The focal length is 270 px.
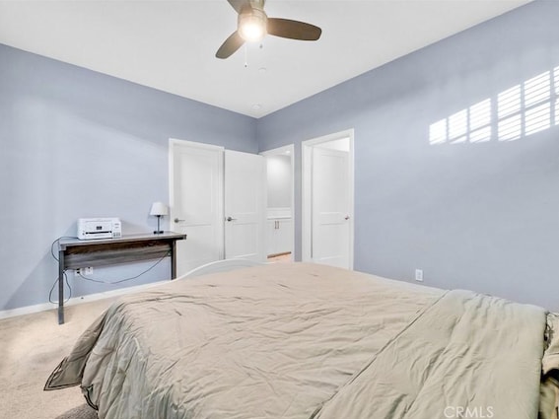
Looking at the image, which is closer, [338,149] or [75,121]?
[75,121]

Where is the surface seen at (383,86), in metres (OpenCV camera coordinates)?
(1.19, -1.41, 3.06)

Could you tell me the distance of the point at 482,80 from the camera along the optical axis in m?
2.36

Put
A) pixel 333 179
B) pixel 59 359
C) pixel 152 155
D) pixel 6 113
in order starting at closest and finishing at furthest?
pixel 59 359, pixel 6 113, pixel 152 155, pixel 333 179

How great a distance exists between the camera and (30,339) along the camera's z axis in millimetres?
2273

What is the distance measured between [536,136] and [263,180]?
3538 mm

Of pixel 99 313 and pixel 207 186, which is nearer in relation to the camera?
pixel 99 313

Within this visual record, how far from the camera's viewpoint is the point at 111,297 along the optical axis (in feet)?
10.9

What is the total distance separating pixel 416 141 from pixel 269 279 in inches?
86.2

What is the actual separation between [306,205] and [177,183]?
6.27 ft

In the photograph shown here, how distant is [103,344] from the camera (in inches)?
48.7

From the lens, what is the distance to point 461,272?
2.49 m

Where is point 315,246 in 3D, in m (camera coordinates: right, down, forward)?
(0.55, 0.57, 4.07)

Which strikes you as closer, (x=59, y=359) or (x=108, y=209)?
(x=59, y=359)

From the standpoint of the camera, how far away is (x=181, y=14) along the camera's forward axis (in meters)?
2.24

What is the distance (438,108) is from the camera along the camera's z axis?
2634 mm

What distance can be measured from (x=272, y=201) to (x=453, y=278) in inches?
167

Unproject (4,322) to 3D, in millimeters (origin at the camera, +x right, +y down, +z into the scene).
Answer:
(-2644, 1090, 2596)

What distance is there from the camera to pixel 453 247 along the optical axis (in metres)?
2.54

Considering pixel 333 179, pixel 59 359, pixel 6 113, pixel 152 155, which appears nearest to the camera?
pixel 59 359

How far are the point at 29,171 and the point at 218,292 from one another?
9.27 feet

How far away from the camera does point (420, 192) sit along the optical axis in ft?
9.08

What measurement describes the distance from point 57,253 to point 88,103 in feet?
5.77
